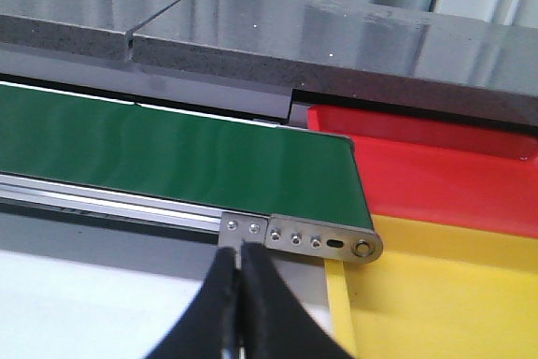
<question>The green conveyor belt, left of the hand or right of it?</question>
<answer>left</answer>
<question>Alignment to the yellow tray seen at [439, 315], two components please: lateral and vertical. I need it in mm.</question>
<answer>right: 148mm and down: 164mm</answer>
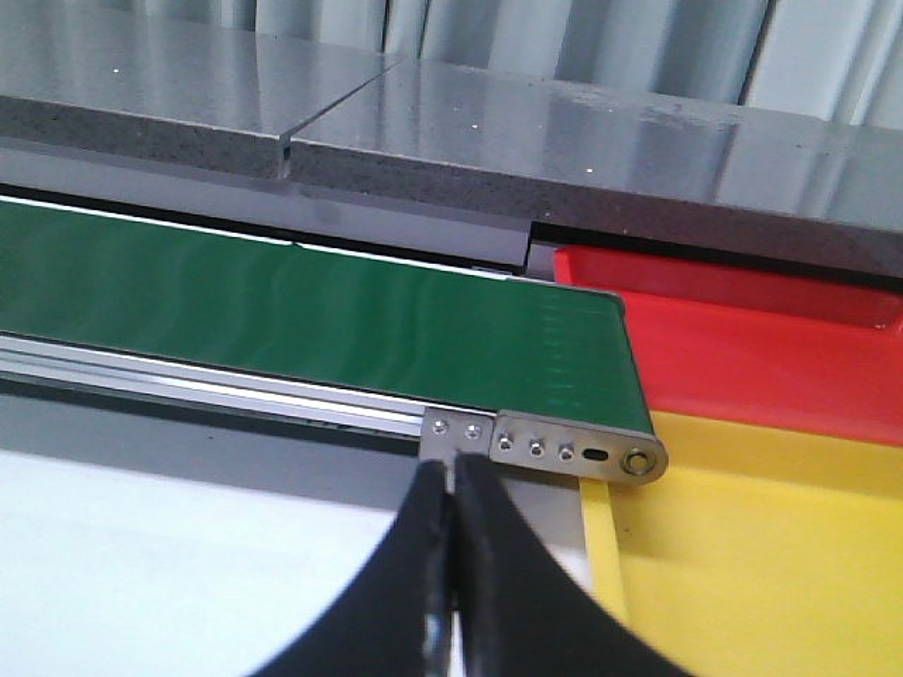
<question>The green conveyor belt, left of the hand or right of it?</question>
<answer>left</answer>
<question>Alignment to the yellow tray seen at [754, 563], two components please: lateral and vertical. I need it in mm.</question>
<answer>right: 148mm and down: 164mm</answer>
